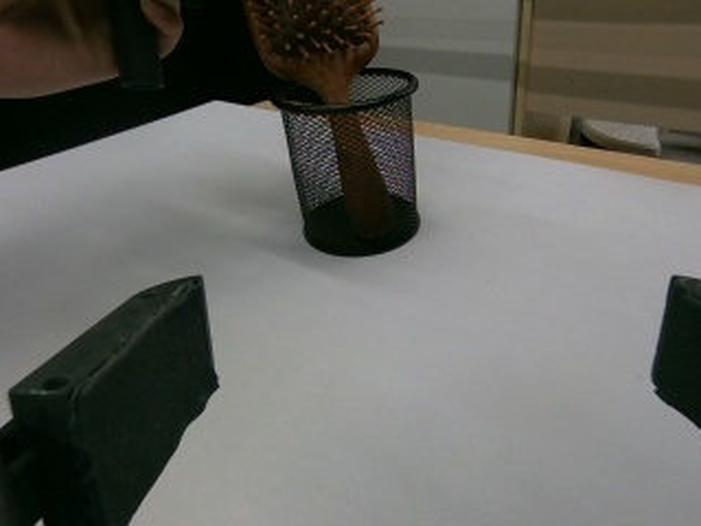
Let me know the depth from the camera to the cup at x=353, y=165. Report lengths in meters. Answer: 0.283 meters
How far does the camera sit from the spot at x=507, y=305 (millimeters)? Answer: 256 millimeters
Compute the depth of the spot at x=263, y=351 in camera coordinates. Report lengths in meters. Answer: 0.249 meters
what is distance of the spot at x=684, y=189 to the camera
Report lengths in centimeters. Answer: 33.9 centimeters
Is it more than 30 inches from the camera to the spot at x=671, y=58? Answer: Yes
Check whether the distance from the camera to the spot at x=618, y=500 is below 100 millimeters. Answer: No
